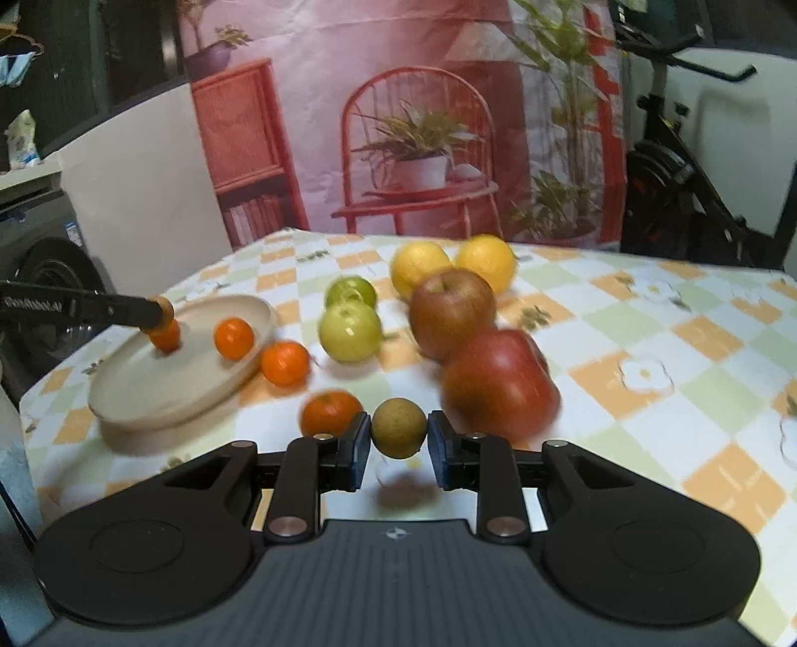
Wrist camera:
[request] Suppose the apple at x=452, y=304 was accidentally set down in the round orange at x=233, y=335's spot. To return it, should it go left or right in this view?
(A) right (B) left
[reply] A
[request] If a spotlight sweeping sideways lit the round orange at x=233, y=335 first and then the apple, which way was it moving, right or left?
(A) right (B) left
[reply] A
